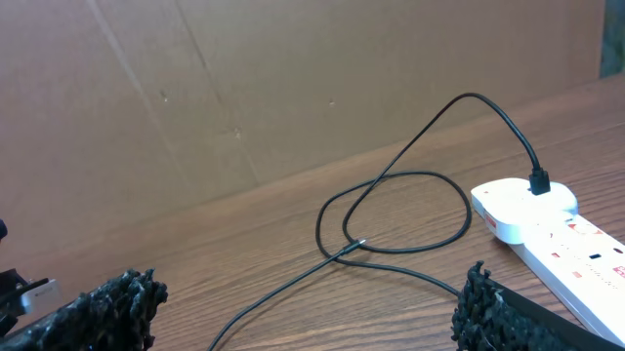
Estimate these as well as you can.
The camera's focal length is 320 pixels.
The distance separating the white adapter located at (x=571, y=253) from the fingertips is 26.1 centimetres.
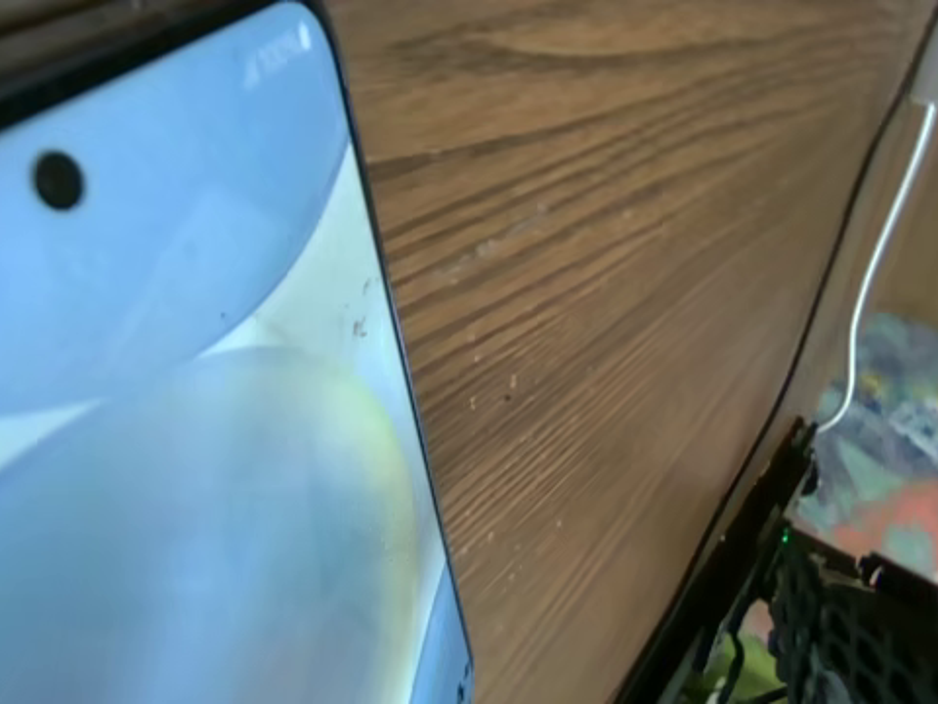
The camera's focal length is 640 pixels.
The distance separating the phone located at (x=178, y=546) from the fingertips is 4.8 centimetres.
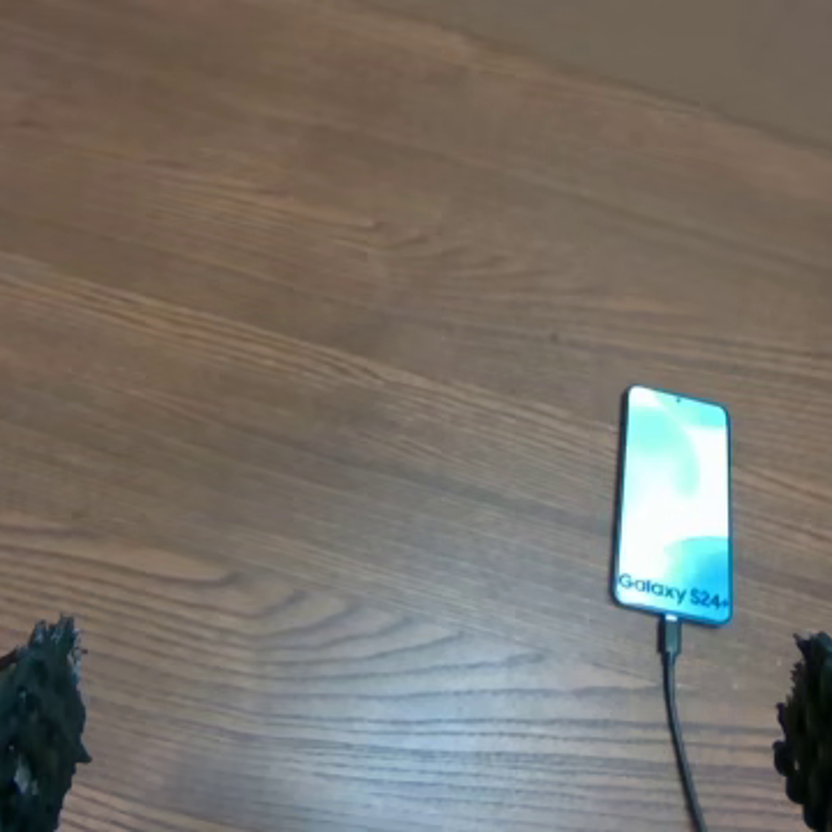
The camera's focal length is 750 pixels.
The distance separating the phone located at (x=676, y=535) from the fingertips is 41.1 centimetres.
